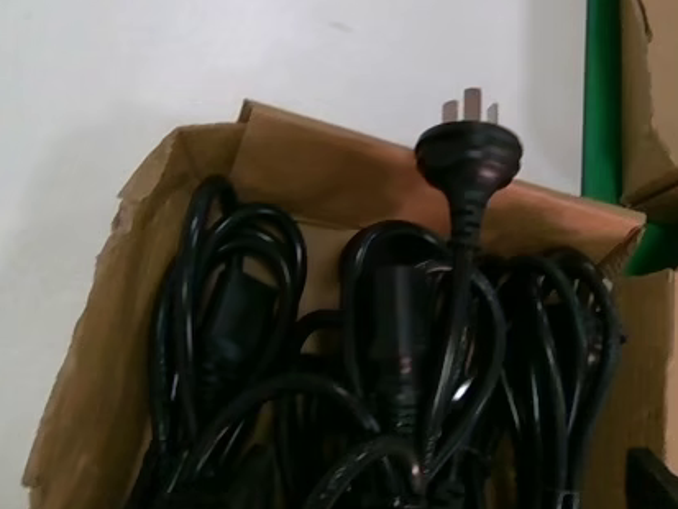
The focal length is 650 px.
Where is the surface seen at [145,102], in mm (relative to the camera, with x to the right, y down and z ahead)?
(-79, -63, 271)

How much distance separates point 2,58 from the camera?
0.260 metres

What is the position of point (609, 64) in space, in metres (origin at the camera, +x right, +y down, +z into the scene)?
(0.156, -0.109, 0.349)

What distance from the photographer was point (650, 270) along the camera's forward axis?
1.047 feet

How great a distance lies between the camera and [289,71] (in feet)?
0.962

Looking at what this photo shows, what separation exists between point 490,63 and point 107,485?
0.255 metres

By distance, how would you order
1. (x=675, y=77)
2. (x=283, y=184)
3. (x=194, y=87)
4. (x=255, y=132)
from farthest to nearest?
(x=675, y=77), (x=194, y=87), (x=283, y=184), (x=255, y=132)

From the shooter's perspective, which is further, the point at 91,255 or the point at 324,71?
the point at 324,71

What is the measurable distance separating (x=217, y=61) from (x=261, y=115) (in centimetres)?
7.9

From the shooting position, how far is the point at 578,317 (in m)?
0.240

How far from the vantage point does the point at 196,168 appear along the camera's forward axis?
0.242m

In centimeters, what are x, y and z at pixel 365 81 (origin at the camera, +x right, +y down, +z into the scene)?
(1.3, -8.3, 30.3)

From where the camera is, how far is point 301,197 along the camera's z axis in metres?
0.258

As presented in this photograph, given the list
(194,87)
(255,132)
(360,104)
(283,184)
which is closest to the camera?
(255,132)

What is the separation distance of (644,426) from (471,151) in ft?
0.471

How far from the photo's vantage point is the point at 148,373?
0.752 ft

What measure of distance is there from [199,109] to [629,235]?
19.4cm

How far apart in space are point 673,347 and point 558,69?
0.541ft

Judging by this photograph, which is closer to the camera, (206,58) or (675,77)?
(206,58)

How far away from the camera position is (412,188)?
0.814ft

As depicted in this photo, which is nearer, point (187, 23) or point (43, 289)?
point (43, 289)

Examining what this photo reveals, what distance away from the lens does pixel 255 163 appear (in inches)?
9.49

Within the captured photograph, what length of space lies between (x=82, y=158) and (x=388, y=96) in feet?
0.446
